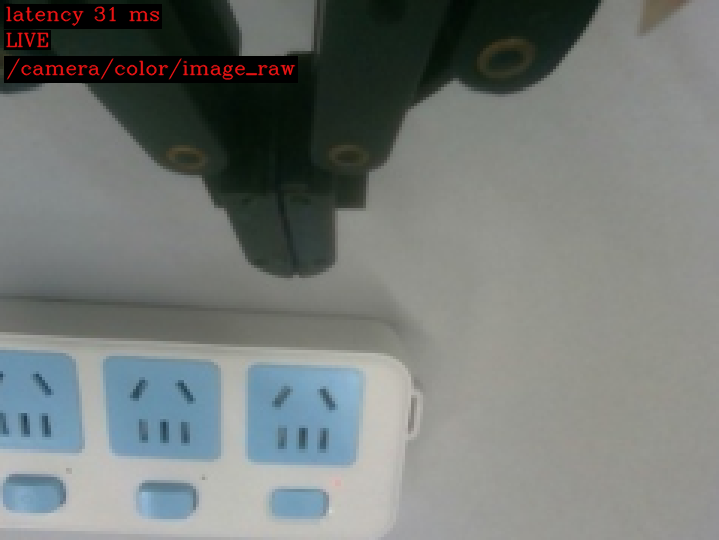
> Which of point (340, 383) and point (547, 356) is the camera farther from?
point (547, 356)
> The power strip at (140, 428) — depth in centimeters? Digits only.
14.5
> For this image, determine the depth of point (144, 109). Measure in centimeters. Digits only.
6.0
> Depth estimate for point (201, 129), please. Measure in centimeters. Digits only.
6.5
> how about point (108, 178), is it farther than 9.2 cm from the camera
yep
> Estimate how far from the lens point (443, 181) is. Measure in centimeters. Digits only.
15.9
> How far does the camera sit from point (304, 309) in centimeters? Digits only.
16.8
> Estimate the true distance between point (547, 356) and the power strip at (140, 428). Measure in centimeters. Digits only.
13.9
